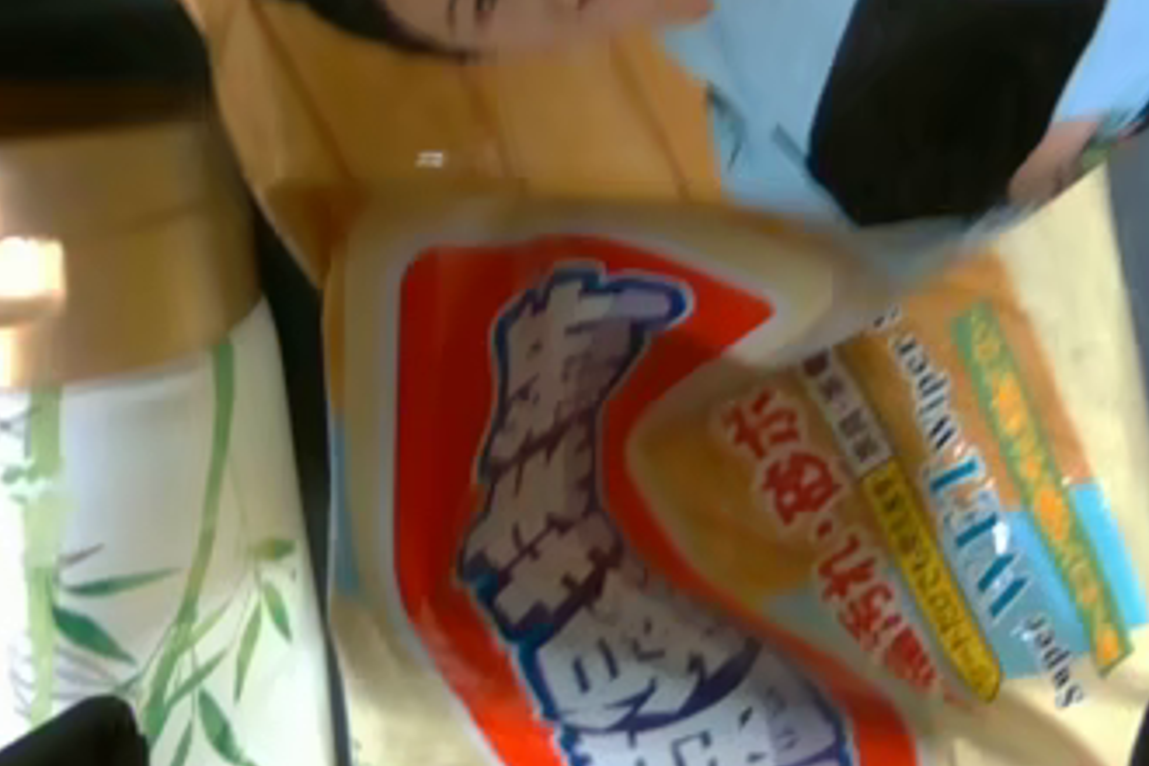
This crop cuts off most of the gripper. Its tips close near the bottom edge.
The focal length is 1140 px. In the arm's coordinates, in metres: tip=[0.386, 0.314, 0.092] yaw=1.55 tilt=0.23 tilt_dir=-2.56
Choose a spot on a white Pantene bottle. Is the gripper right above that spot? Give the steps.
White Pantene bottle: at (19, 217)
Where the gripper would land: (639, 609)
Error right in the picture ≈ -0.066 m
Error up in the picture ≈ 0.041 m
Picture right, in the arm's axes = (cos(yaw), sin(yaw)) = (cos(1.55), sin(1.55)) = (0.021, 1.000)
Picture up, in the arm's axes = (-sin(yaw), cos(yaw)) = (-1.000, 0.021)
Move = error right * picture right + error up * picture up = -0.066 * (0.021, 1.000) + 0.041 * (-1.000, 0.021) = (-0.042, -0.065) m
New position = tip + move = (0.386, 0.314) + (-0.042, -0.065) = (0.344, 0.249) m
Distance to move = sqrt((-0.042)^2 + (-0.065)^2) = 0.077 m
Lined up (within 0.02 m)? 0.077 >= 0.02, so no
